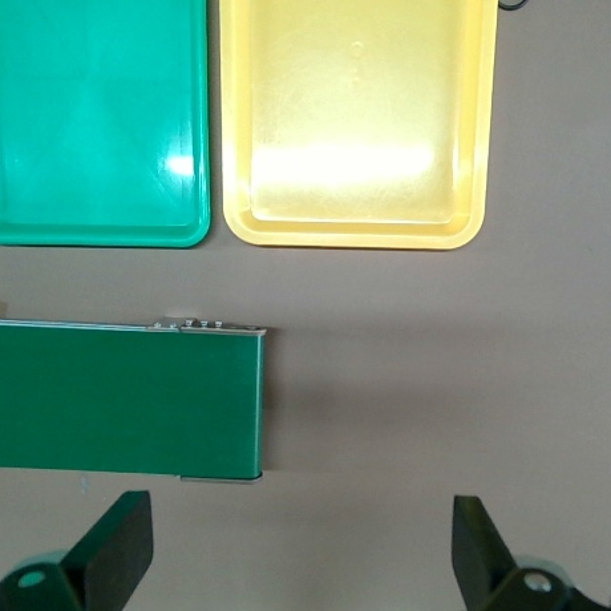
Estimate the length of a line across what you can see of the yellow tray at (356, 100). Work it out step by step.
Actual span ~ 26.3 cm
Edge pixels: (223, 124), (489, 124)
Span in the image = 489 - 223 = 266 px
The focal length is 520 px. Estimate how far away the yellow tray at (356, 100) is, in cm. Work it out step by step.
Distance from the camera = focal length * actual span / span in the image = 520 * 26.3 / 266 = 51.4 cm
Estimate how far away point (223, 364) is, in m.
0.50
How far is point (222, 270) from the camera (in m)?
0.55
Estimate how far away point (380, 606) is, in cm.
62.1
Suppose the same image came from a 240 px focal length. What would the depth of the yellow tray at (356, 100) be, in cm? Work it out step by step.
Distance from the camera = focal length * actual span / span in the image = 240 * 26.3 / 266 = 23.7 cm
